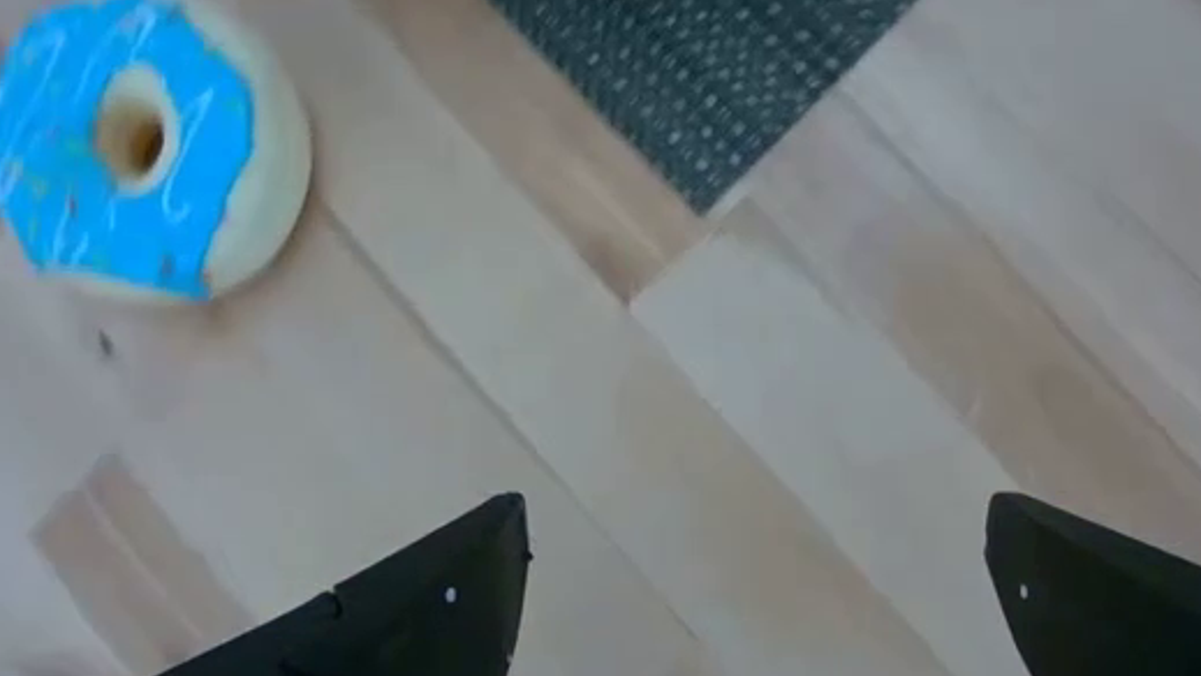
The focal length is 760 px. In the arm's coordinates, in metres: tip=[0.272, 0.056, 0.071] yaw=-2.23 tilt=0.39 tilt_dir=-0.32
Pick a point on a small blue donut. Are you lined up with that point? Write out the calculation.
Small blue donut: at (96, 228)
Spot straight below the gripper: (774, 468)
Error right in the picture ~ -0.168 m
Error up in the picture ~ 0.061 m
Picture right, in the arm's axes = (cos(yaw), sin(yaw)) = (cos(-2.23), sin(-2.23)) = (-0.612, -0.790)
Picture up, in the arm's axes = (-sin(yaw), cos(yaw)) = (0.790, -0.612)
Move = error right * picture right + error up * picture up = -0.168 * (-0.612, -0.790) + 0.061 * (0.790, -0.612) = (0.151, 0.095) m
Goal = tip + move = (0.272, 0.056) + (0.151, 0.095) = (0.423, 0.151) m
Length of the move = sqrt(0.151**2 + 0.095**2) = 0.178 m
Lined up (within 0.02 m)? 0.178 >= 0.02, so no
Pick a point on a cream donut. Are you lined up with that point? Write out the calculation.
Cream donut: at (142, 121)
Spot straight below the gripper: (774, 468)
Error right in the picture ~ -0.165 m
Error up in the picture ~ 0.091 m
Picture right, in the arm's axes = (cos(yaw), sin(yaw)) = (cos(-2.23), sin(-2.23)) = (-0.612, -0.790)
Picture up, in the arm's axes = (-sin(yaw), cos(yaw)) = (0.790, -0.612)
Move = error right * picture right + error up * picture up = -0.165 * (-0.612, -0.790) + 0.091 * (0.790, -0.612) = (0.173, 0.075) m
Goal = tip + move = (0.272, 0.056) + (0.173, 0.075) = (0.445, 0.131) m
Length of the move = sqrt(0.173**2 + 0.075**2) = 0.189 m
Lined up (within 0.02 m)? 0.189 >= 0.02, so no
